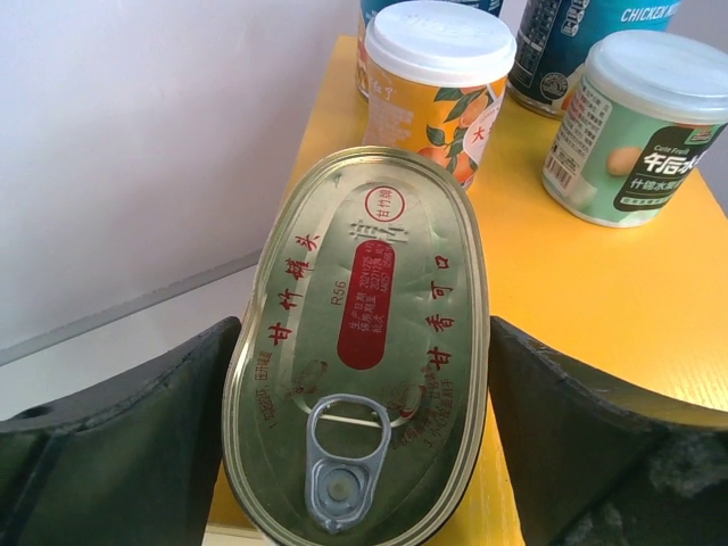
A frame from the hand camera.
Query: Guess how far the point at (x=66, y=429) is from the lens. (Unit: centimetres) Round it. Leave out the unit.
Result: 6
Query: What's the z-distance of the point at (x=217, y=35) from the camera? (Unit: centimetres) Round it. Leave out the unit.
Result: 43
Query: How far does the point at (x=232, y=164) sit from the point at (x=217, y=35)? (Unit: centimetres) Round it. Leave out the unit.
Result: 15
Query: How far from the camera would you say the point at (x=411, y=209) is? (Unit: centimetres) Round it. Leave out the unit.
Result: 17
